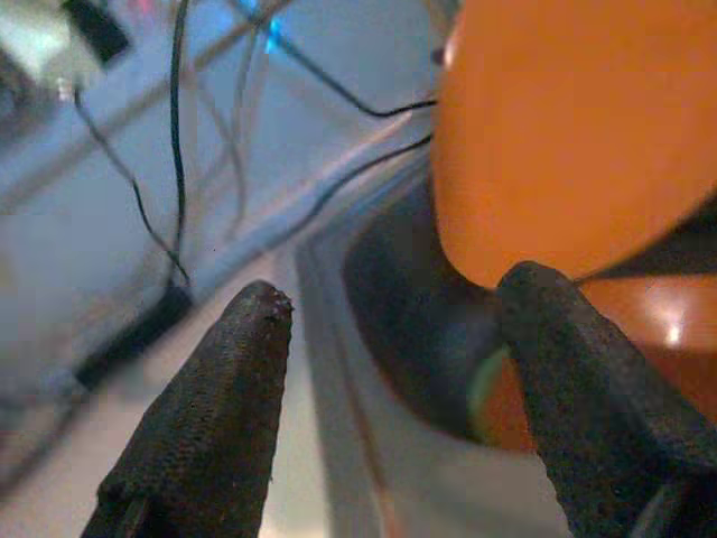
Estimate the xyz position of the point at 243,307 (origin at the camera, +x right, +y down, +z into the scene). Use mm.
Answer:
(-24, 7, 91)

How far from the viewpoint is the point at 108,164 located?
451 millimetres

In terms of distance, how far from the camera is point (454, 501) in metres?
0.148

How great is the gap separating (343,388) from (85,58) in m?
0.463

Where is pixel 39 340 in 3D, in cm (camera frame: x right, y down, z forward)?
(-36.7, 7.6, 50.5)

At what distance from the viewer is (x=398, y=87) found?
1.621 feet

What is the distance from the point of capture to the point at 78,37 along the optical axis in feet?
1.517

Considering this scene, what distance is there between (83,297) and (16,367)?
117 millimetres

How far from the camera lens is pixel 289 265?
449mm

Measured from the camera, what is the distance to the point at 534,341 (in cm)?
8.5

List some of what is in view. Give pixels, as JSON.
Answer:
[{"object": "raised plate", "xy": [571, 135]}]

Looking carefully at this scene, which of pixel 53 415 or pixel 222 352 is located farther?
pixel 53 415

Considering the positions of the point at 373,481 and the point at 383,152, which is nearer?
the point at 373,481

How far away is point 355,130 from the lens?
504mm

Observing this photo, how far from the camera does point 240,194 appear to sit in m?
0.504

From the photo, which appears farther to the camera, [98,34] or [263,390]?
[98,34]

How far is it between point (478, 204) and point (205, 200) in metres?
0.320

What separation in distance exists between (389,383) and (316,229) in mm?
284
